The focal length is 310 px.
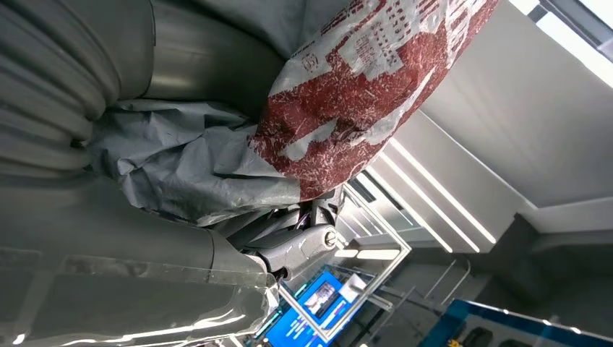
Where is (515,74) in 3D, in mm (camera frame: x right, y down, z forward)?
(1169, -578, 1720)

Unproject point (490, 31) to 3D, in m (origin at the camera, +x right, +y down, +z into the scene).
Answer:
(1.000, -0.791, 1.666)

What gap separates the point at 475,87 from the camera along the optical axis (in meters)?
1.940

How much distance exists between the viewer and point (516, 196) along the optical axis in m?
2.210

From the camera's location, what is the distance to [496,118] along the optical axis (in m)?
1.977

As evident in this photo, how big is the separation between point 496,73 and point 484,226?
1013 mm

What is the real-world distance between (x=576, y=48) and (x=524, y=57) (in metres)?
0.217

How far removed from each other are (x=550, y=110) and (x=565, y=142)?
222 mm

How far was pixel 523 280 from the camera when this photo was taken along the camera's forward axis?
6.944ft

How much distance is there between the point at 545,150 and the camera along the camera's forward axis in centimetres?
188.2

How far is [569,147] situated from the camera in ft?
5.832

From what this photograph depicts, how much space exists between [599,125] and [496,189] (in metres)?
0.723

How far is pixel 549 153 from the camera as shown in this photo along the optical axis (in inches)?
74.23

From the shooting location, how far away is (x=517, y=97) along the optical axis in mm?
1798

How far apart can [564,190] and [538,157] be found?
0.933 feet

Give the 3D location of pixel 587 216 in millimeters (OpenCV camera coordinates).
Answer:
(1763, 243, 1927)

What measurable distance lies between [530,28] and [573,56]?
0.234 meters

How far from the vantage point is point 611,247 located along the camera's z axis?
177.1 cm
